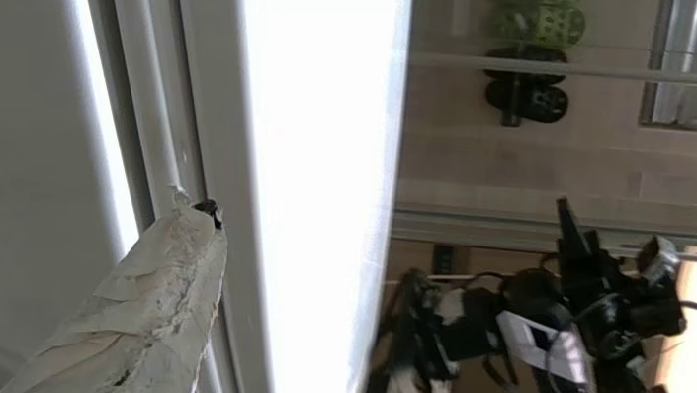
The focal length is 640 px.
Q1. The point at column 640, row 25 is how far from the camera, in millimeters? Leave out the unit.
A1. 1600

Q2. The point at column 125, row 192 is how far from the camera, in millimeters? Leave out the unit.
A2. 210

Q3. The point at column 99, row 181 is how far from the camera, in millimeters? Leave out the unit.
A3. 207

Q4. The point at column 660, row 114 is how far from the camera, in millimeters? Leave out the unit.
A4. 1655

